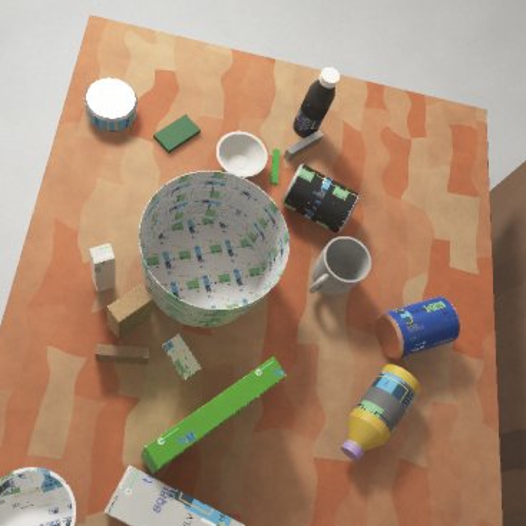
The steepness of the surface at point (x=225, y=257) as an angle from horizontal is 0°.
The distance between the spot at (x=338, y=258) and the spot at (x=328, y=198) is 10.3 cm.
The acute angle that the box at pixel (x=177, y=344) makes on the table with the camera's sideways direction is 55°.
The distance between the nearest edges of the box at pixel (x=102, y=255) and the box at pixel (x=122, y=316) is 4.3 cm.
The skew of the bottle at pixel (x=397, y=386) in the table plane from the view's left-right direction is 51°.
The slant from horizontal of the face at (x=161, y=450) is 0°.
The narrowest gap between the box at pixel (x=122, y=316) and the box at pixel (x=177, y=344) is 4.5 cm.
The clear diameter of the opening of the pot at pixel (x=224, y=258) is 20.5 cm.
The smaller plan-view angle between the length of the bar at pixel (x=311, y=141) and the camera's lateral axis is 38°.
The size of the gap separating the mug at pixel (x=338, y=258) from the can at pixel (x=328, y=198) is 2.9 cm.
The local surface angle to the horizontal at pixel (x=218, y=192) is 85°.
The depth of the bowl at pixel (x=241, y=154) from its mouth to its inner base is 2.9 cm.
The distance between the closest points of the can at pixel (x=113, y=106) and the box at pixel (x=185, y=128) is 4.1 cm.
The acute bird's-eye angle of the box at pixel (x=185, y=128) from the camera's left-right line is 44°.
